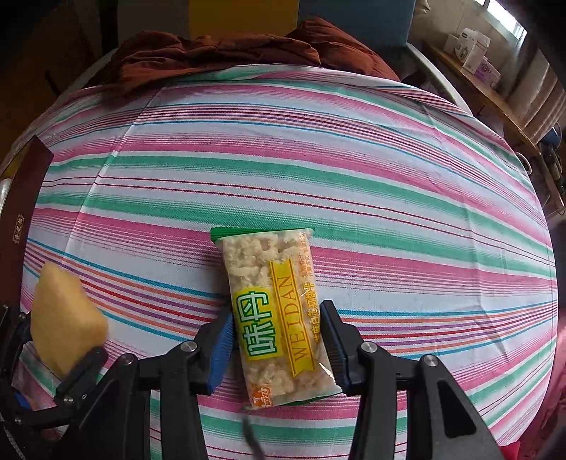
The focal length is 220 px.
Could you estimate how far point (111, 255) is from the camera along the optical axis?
12.6 cm

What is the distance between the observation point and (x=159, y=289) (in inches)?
4.81

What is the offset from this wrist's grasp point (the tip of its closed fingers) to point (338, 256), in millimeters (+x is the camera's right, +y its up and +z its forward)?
(38, 31, 7)

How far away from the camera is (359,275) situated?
5.21 inches

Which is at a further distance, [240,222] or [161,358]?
[240,222]

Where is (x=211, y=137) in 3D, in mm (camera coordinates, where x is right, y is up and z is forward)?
(-57, 95, 164)

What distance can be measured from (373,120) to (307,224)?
150 millimetres

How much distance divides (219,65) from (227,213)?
0.193 m

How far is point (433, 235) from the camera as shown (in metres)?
0.146

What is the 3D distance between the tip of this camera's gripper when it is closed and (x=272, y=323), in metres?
0.027

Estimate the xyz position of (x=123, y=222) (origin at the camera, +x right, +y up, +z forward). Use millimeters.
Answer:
(-118, 19, 135)

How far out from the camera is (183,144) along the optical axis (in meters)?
0.161

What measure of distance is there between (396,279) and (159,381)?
148 millimetres

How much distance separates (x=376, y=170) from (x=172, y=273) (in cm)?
17.4

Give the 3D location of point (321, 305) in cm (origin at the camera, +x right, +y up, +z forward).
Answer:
(2.3, -3.0, 11.0)

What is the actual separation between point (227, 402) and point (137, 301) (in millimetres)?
85

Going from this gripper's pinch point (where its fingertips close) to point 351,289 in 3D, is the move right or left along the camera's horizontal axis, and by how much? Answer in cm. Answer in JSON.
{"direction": "right", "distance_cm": 4.5}

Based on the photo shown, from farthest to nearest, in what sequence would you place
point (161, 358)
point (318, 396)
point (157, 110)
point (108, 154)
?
point (157, 110) > point (108, 154) > point (318, 396) > point (161, 358)

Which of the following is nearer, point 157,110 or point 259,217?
point 259,217

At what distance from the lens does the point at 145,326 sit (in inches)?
4.46

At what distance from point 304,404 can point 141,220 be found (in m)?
0.165

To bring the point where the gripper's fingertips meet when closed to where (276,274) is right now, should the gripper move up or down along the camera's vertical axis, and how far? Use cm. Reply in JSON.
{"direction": "up", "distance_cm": 2.3}

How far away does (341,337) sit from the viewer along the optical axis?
0.278ft

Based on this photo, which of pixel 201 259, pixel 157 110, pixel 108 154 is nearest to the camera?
pixel 201 259

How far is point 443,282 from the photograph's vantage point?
0.436 feet

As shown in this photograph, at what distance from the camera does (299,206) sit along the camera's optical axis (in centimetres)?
14.7
